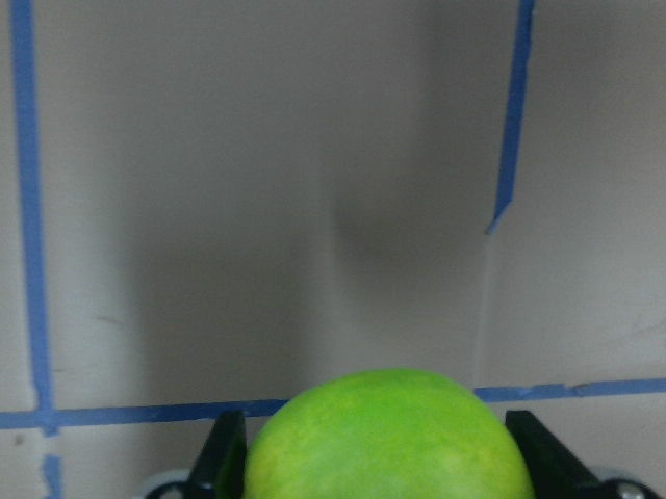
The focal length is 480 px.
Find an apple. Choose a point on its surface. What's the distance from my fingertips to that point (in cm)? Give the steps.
Where the fingertips would meet: pixel (373, 424), depth ≈ 16.0 cm
Apple: pixel (382, 434), depth ≈ 13.8 cm
Forward = object depth - fingertip depth = 13.8 - 16.0 = -2.2 cm
Right of the fingertips ≈ 0.1 cm
Down from the fingertips ≈ -0.5 cm
Distance = sqrt(forward^2 + right^2 + down^2) = sqrt((-2.2)^2 + 0.1^2 + (-0.5)^2) = 2.3 cm
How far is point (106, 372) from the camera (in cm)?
23.0
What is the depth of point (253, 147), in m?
0.221
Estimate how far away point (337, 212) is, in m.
0.231
